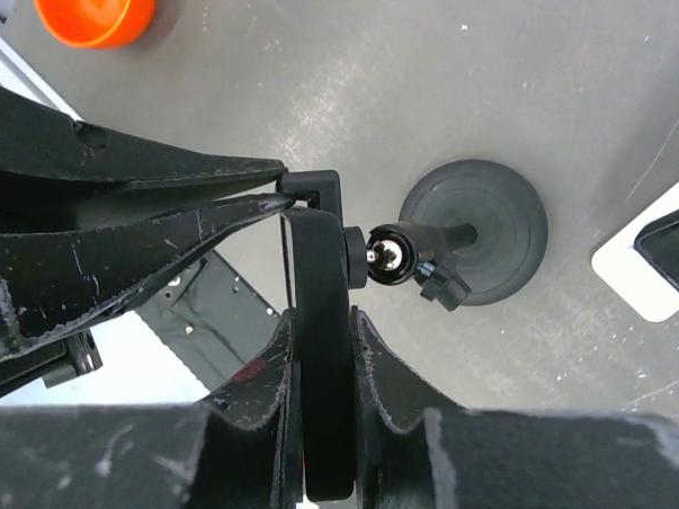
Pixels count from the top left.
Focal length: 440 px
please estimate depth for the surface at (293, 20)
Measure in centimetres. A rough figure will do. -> 37 cm.
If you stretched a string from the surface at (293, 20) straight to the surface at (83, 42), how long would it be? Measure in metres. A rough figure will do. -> 0.19 m.
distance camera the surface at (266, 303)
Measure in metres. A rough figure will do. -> 0.42 m.
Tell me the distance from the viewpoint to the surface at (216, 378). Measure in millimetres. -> 440 mm.
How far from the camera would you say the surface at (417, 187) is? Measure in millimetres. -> 357 mm.
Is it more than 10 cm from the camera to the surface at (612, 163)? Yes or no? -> Yes.
